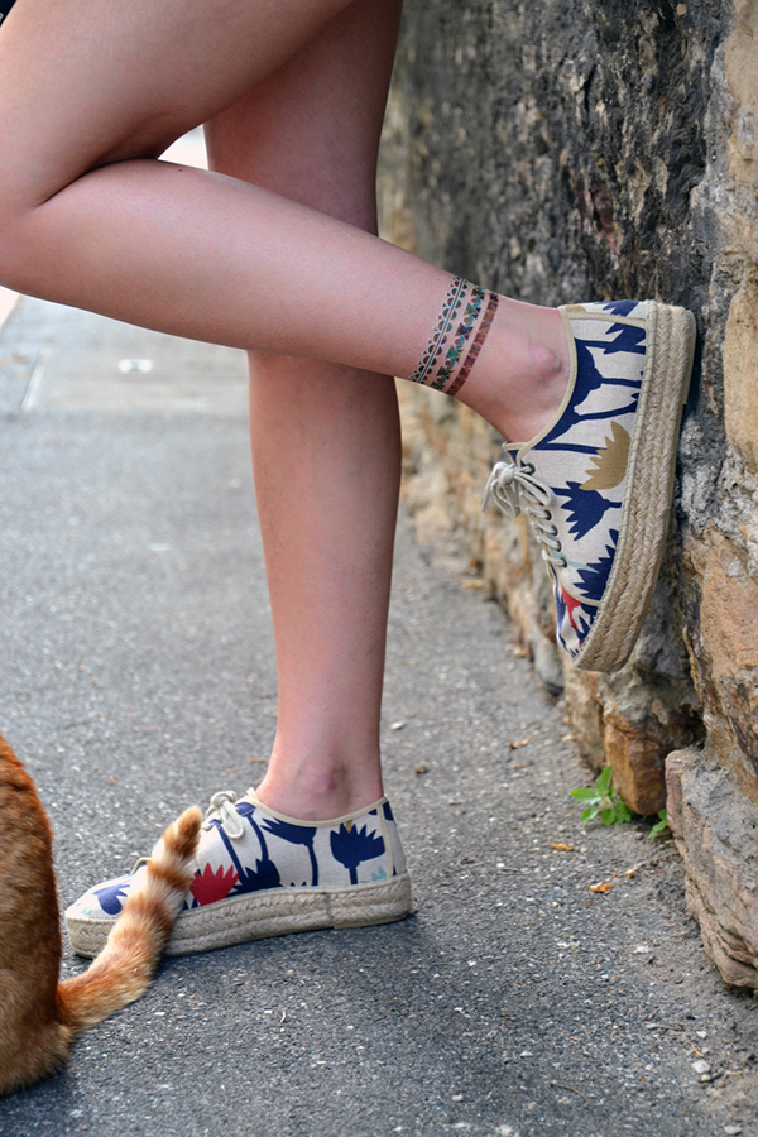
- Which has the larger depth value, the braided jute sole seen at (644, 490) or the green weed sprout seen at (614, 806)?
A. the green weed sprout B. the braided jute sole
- A.
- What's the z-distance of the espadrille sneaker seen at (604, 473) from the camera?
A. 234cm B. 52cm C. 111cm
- C.
